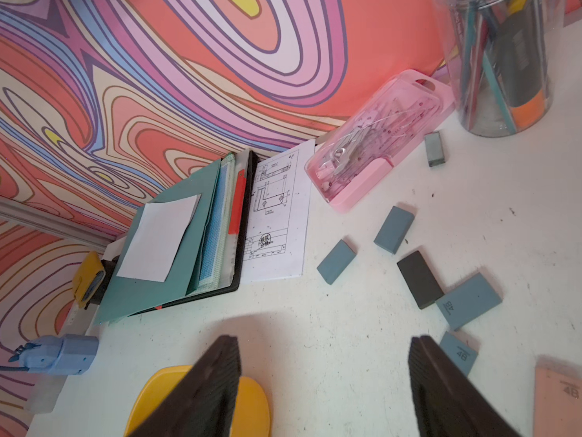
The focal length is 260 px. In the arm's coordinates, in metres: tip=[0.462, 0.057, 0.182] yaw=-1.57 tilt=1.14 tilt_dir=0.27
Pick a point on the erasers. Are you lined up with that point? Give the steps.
Erasers: at (393, 229)
Where the gripper would land if lowered straight down: (435, 377)
Offset right in the picture ≈ -0.016 m
Offset up in the picture ≈ 0.129 m
Picture right, in the arm's axes = (cos(yaw), sin(yaw)) = (cos(-1.57), sin(-1.57)) = (0.001, -1.000)
Picture up, in the arm's axes = (-sin(yaw), cos(yaw)) = (1.000, 0.001)
Move = offset right · picture right + offset up · picture up = -0.016 · (0.001, -1.000) + 0.129 · (1.000, 0.001) = (0.129, 0.016) m
Target = tip + move = (0.462, 0.057) + (0.129, 0.016) = (0.591, 0.073) m
Length of the move = √(0.129² + 0.016²) = 0.130 m
Lined up (within 0.02 m)? 0.130 ≥ 0.02, so no
